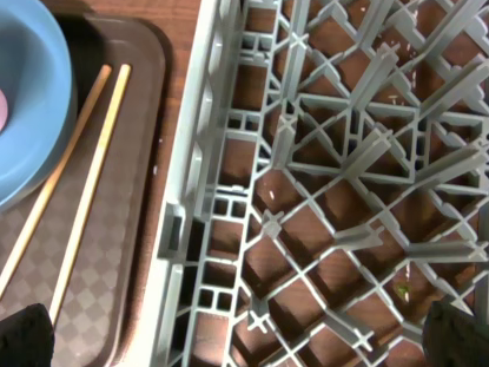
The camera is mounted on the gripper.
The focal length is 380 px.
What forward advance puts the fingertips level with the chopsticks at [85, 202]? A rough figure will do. roughly 20cm
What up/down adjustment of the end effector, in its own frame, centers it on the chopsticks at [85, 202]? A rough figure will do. down by 6cm
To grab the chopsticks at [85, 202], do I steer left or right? left
